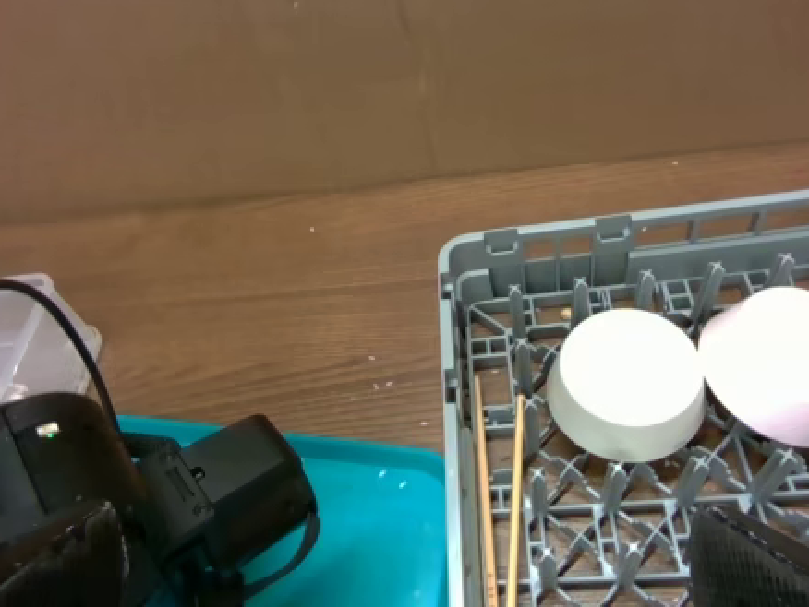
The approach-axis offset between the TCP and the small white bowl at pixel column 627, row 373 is 11.9 inches.
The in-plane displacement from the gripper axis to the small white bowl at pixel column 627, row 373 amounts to 6.1 inches to the right and 5.7 inches down.
